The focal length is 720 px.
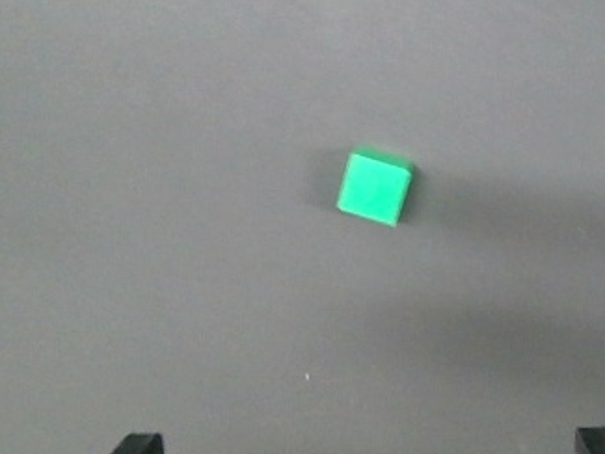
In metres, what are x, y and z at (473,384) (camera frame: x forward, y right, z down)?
(0.485, 0.117, 0.108)

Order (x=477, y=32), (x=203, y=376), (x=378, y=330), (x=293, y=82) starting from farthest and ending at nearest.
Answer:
(x=203, y=376) → (x=378, y=330) → (x=293, y=82) → (x=477, y=32)

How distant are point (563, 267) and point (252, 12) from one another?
10.02 inches

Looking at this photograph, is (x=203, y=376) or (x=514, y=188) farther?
(x=203, y=376)

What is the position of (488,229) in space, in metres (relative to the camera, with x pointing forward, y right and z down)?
(0.455, 0.120, 0.002)

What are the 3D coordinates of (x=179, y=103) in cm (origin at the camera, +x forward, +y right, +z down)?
(47.2, -7.6, -7.9)

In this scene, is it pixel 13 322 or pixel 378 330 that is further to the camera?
pixel 13 322

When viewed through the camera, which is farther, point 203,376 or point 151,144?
point 203,376

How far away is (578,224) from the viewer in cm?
44.3

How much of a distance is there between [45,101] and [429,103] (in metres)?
0.24

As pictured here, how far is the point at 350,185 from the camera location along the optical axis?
44.9 cm

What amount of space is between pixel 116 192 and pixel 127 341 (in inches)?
4.13

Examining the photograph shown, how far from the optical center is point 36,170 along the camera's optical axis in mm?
501

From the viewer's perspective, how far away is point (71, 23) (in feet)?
1.55

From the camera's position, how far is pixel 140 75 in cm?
47.2

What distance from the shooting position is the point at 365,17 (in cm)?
43.6

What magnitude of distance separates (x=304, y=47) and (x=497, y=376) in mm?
252

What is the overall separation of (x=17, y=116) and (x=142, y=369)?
7.37 inches

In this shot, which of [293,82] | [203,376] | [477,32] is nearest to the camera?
[477,32]

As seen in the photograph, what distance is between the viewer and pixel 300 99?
457mm

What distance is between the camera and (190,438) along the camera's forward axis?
0.53m

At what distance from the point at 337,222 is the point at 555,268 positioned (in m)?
0.15

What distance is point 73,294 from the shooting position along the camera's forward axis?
0.52 meters
